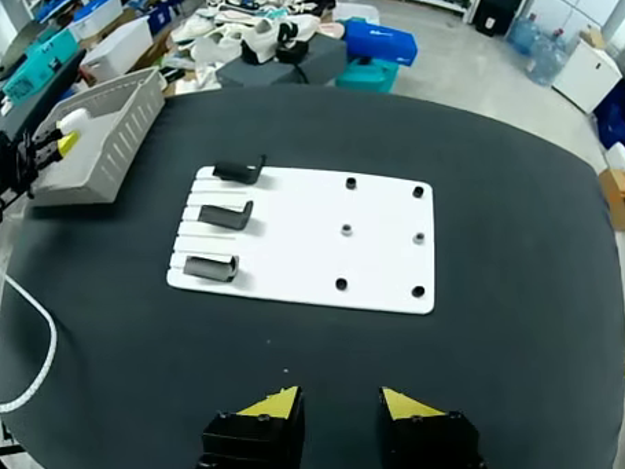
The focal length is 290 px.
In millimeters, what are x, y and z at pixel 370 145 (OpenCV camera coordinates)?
(75, -122, 373)

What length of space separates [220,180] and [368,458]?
0.364 meters

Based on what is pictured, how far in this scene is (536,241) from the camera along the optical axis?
0.307 meters

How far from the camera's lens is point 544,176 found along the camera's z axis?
351 millimetres

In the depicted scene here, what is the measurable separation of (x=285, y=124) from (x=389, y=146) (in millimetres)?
149

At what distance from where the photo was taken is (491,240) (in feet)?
1.019

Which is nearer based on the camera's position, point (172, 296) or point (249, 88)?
point (172, 296)

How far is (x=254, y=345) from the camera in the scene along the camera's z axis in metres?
0.280

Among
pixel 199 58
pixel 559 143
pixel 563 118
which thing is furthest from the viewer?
pixel 563 118

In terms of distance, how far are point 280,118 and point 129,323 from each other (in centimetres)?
34.2

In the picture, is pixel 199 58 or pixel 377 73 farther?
pixel 377 73

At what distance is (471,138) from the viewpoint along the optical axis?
0.378 meters

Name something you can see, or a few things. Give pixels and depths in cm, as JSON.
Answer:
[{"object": "board", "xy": [309, 253], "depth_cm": 30.7}]

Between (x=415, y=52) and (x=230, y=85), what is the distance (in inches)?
34.53

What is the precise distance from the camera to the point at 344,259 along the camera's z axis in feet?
0.992

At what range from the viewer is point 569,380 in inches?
8.99

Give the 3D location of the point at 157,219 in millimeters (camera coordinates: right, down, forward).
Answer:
(-207, -27, 349)

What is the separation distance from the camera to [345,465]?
0.223m
